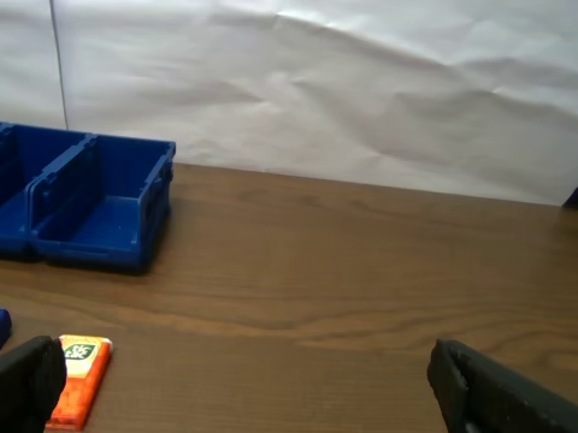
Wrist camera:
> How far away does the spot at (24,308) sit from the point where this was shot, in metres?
approx. 0.301 metres
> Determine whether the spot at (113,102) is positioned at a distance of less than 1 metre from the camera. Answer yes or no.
yes
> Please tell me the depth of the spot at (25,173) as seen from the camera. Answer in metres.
approx. 0.446 metres
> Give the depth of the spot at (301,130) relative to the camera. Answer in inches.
approx. 22.7 inches
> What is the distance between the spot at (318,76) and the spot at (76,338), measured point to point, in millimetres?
approx. 434 millimetres
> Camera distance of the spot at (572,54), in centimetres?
approx. 55.8 centimetres
